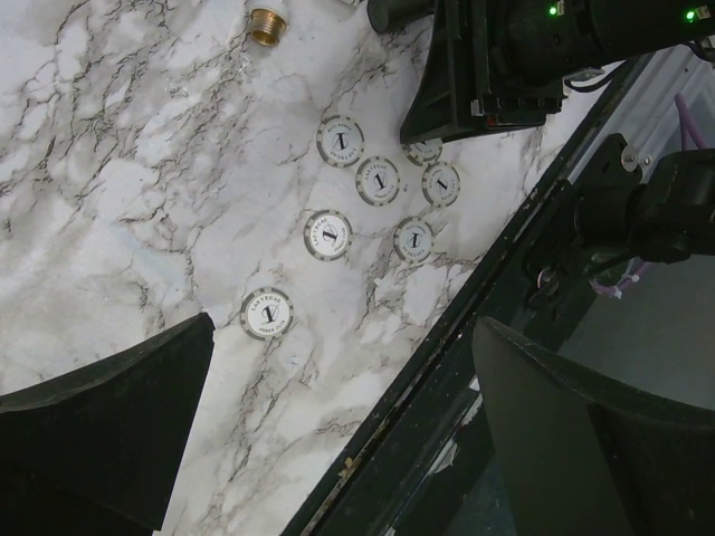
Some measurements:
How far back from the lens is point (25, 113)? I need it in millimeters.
Roughly 254 millimetres

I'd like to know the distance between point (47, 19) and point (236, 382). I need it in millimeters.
Roughly 257 millimetres

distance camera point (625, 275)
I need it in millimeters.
Roughly 515 millimetres

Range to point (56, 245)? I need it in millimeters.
Roughly 267 millimetres

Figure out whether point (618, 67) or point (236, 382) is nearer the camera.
Point (236, 382)

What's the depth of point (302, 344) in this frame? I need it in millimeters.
Roughly 346 millimetres

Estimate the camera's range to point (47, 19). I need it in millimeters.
Roughly 254 millimetres

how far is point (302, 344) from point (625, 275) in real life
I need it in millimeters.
Roughly 401 millimetres

